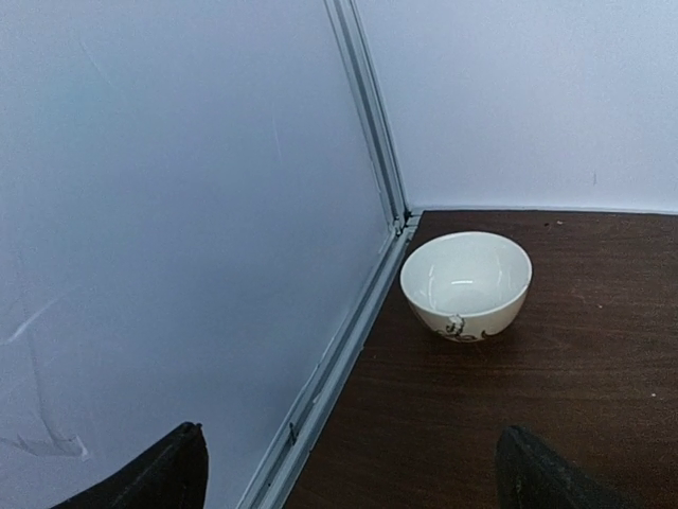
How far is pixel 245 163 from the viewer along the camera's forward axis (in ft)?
0.940

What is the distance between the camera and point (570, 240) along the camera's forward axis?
0.385m

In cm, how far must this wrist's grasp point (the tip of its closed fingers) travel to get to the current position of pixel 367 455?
18.7

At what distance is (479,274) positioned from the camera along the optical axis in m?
0.337

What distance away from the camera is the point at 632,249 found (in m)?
0.336

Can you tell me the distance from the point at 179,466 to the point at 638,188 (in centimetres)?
57.8

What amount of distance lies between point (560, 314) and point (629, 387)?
10.3 centimetres

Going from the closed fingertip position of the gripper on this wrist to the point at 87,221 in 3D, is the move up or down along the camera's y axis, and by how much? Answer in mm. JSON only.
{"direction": "up", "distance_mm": 79}

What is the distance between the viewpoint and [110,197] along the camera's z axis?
18.2 centimetres

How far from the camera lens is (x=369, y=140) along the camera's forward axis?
502mm

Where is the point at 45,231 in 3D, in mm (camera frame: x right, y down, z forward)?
(-165, -18, 145)

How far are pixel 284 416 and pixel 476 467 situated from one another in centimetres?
18.7

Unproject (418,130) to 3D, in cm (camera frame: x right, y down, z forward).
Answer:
(10.2, -19.5, 48.8)

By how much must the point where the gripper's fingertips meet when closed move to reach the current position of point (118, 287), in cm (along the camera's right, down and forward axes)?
(-14.3, -3.9, 9.6)

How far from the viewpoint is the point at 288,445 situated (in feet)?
0.931

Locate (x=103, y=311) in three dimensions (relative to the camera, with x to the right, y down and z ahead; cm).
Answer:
(-14.8, 2.8, 18.0)

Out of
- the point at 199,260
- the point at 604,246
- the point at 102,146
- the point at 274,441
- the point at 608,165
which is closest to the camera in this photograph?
the point at 102,146

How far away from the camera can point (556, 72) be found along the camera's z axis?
355 mm

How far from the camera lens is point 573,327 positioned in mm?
288

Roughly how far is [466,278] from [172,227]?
0.269 metres

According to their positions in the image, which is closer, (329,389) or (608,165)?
(329,389)

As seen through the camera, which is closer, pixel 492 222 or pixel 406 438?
pixel 406 438

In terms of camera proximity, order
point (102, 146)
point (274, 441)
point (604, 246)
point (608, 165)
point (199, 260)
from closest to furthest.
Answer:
point (102, 146) < point (199, 260) < point (274, 441) < point (604, 246) < point (608, 165)

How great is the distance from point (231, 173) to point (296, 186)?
0.089m

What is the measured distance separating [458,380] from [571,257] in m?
0.212

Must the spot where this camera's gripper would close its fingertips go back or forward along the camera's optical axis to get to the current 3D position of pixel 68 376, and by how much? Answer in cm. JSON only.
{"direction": "forward", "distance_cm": 6.3}

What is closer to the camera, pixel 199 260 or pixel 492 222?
pixel 199 260
